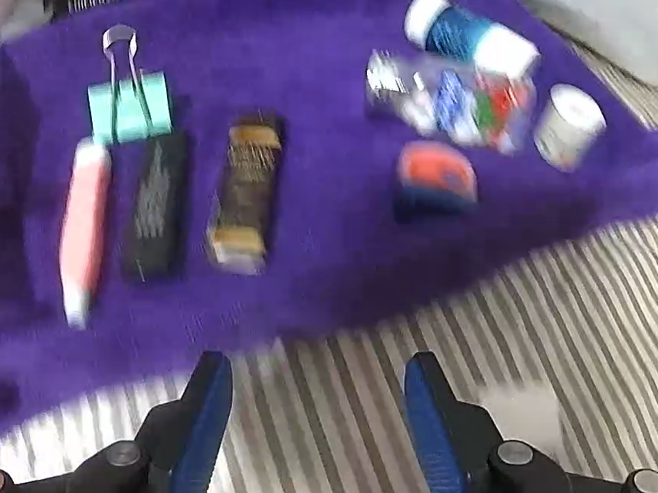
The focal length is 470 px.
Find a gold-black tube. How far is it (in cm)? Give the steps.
Position in the image: (246, 187)
Edge pixels: (219, 188), (275, 199)
Span in the image = sqrt((275 - 219)**2 + (199 - 188)**2) = 57 px
Physical span ~ 2.4 cm
Depth = focal length * physical span / span in the image = 470 * 2.4 / 57 = 19.8 cm
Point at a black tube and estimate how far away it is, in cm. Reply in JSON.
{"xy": [155, 210], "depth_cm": 18.3}
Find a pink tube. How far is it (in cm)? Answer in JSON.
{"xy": [86, 226], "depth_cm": 17.8}
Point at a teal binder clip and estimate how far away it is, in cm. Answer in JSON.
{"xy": [131, 107], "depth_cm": 21.4}
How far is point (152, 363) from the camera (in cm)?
15.0
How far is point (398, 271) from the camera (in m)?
0.16
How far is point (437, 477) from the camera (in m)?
0.08
